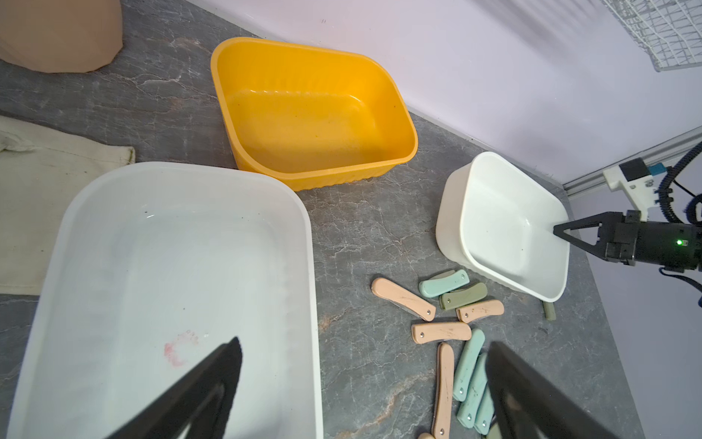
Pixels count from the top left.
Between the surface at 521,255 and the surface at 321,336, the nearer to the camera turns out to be the surface at 321,336.
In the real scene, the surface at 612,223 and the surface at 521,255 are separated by 13.9 centimetres, point to point.
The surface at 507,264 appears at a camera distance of 43.7 centimetres.
